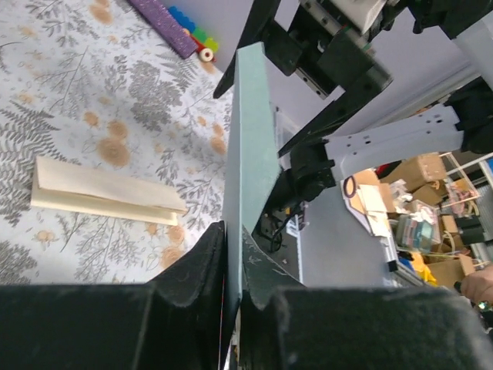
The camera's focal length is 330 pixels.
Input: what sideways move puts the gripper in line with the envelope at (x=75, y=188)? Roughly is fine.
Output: 7 in left
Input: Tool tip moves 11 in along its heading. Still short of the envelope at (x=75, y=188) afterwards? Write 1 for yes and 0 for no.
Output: 0
